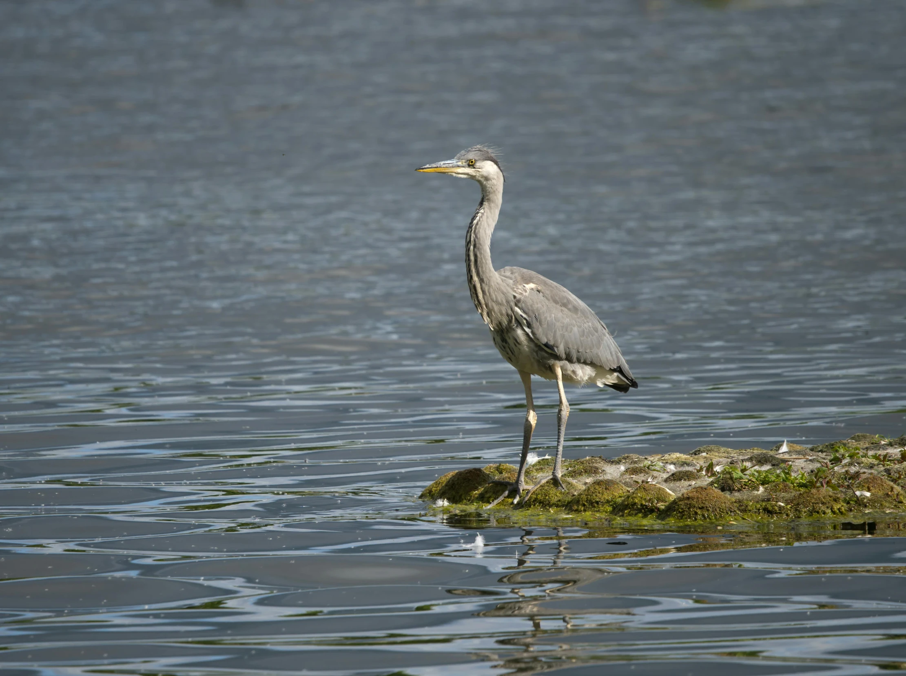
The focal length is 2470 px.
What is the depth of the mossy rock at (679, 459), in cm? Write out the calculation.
Opposite edges: (662, 456), (694, 466)
Real size ≈ 27.9 cm
Size in pixels = √((694 - 662)² + (466 - 456)²) = 34 px
Distance from the camera = focal length · real size / size in pixels = 2470 · 27.9 / 34 = 2026.9 cm
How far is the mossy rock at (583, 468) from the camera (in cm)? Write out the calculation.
Opposite edges: (563, 466), (610, 463)
Real size ≈ 38.3 cm
Size in pixels = √((610 - 563)² + (466 - 463)²) = 47 px
Distance from the camera = focal length · real size / size in pixels = 2470 · 38.3 / 47 = 2012.8 cm
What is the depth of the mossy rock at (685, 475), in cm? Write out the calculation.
Opposite edges: (664, 479), (701, 476)
Real size ≈ 29.0 cm
Size in pixels = √((701 - 664)² + (479 - 476)²) = 37 px
Distance from the camera = focal length · real size / size in pixels = 2470 · 29.0 / 37 = 1935.9 cm
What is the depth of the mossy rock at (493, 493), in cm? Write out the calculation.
Opposite edges: (473, 500), (512, 483)
Real size ≈ 34.3 cm
Size in pixels = √((512 - 473)² + (500 - 483)²) = 43 px
Distance from the camera = focal length · real size / size in pixels = 2470 · 34.3 / 43 = 1970.3 cm
